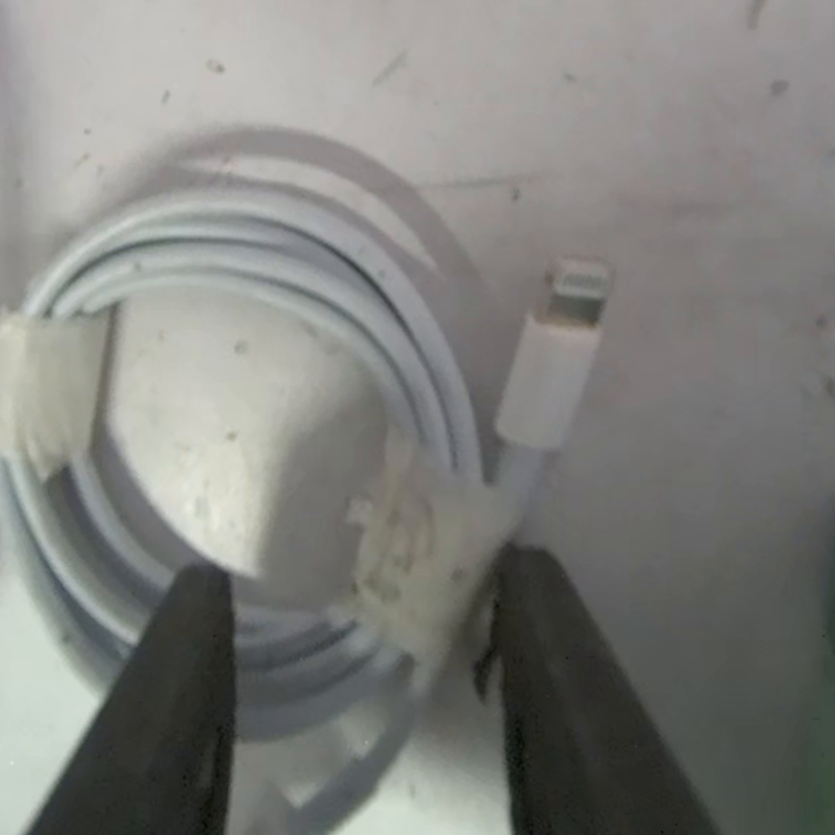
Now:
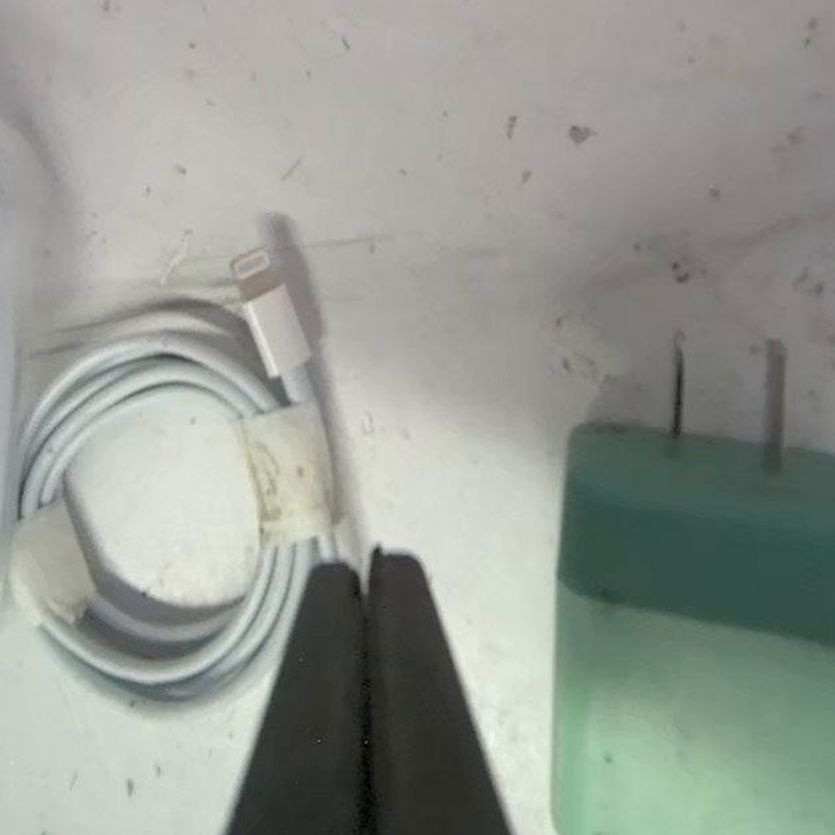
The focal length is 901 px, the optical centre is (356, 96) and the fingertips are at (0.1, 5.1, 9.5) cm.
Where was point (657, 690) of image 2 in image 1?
out of view
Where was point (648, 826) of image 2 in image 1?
out of view
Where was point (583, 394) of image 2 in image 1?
out of view
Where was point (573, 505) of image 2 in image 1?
out of view
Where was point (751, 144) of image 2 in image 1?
out of view
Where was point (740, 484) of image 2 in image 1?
out of view
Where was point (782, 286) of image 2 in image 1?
out of view
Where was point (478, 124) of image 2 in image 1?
[700, 5]
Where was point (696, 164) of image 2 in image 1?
out of view
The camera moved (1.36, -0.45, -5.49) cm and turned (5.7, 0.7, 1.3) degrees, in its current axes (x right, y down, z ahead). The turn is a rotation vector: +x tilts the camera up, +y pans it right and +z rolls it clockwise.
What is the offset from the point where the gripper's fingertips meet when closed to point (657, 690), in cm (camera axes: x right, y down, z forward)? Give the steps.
In image 1: out of view, so can't triangulate
Estimated depth ~ 11.1 cm
Right of the camera ~ 3.7 cm
Down from the camera ~ 6.8 cm
Offset = (right, down, depth) - fingertips = (3.7, 6.8, 11.1) - (0.1, 5.1, 9.5) = (3.6, 1.7, 1.6) cm
If I closed now, would that point be between the fingertips? no
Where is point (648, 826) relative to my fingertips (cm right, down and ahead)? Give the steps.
In image 1: out of view, so can't triangulate
Estimated depth ~ 11.2 cm
Right of the camera ~ 3.6 cm
Down from the camera ~ 8.5 cm
Offset = (right, down, depth) - fingertips = (3.6, 8.5, 11.2) - (0.1, 5.1, 9.5) = (3.5, 3.4, 1.7) cm
If I closed now, would that point be between the fingertips? no
